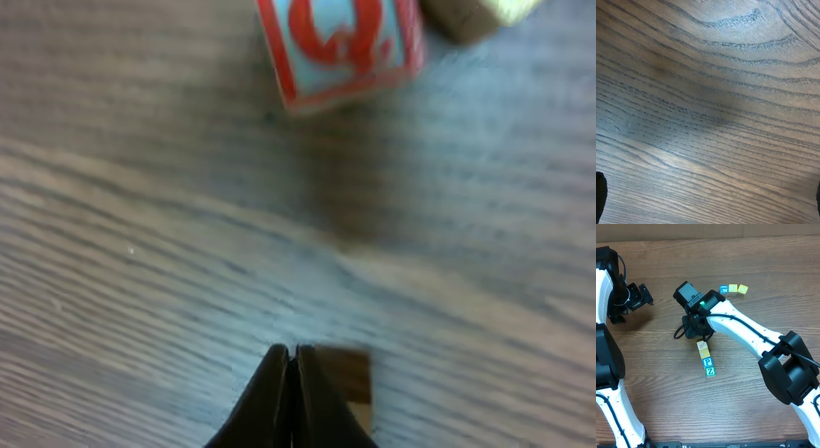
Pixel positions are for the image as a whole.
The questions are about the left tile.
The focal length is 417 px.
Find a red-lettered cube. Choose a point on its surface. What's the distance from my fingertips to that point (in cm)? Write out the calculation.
Where the fingertips would meet: pixel (289, 367), depth ≈ 9.5 cm
Red-lettered cube: pixel (340, 38), depth ≈ 8.1 cm
Ahead = object depth - fingertip depth = 8.1 - 9.5 = -1.4 cm
Right of the fingertips ≈ 1.0 cm
Down from the fingertips ≈ -6.9 cm
Straight-line distance = √(ahead² + right² + down²) = √((-1.4)² + 1.0² + (-6.9)²) = 7.1 cm
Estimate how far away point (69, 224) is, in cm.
13.7
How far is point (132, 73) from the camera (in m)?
0.122
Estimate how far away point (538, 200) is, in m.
0.110
